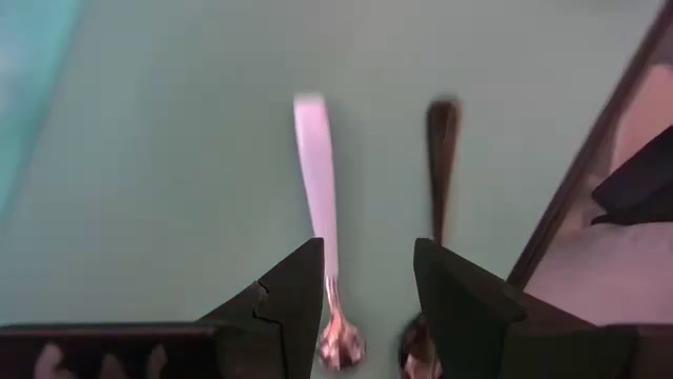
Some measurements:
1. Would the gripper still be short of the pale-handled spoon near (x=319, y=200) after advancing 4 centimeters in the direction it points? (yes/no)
Yes.
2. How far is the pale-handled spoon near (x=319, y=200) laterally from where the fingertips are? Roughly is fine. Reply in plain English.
2 centimeters to the left, more or less.
